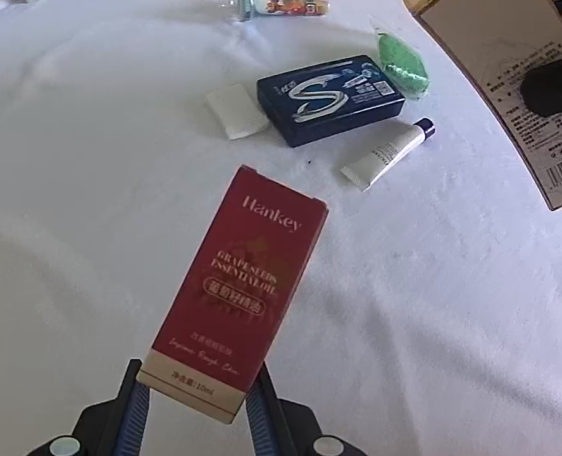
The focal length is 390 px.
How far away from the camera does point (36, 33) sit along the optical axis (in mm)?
311

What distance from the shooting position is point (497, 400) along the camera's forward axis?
0.610 feet

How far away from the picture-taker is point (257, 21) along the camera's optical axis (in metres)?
0.315

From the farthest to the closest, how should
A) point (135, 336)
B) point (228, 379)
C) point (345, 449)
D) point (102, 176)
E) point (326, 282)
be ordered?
point (102, 176), point (326, 282), point (135, 336), point (228, 379), point (345, 449)

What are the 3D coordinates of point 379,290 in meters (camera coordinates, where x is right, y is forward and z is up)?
(0.055, 0.210, -0.033)

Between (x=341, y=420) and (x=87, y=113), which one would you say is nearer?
(x=341, y=420)

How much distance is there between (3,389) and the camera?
16.4 centimetres

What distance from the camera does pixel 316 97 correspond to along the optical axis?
24.5cm

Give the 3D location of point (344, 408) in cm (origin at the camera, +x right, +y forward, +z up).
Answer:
(3.5, 18.0, -8.8)

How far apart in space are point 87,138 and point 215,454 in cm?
21.9

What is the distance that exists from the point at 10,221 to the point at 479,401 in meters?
0.310

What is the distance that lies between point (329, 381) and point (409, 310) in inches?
2.37

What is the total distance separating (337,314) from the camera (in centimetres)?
20.2

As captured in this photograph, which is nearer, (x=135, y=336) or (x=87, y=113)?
(x=135, y=336)

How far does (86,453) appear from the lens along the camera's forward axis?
0.064 metres

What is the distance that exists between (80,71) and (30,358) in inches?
9.25

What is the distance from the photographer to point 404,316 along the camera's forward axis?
20.4 cm

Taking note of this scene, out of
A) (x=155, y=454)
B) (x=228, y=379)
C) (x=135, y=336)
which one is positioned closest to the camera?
(x=228, y=379)

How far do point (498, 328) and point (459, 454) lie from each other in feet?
0.252

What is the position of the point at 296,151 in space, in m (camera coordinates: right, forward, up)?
(0.011, 0.248, 0.049)

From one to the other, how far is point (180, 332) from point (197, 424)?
97 millimetres

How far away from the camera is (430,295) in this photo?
0.211 metres

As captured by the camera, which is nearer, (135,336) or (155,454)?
(155,454)
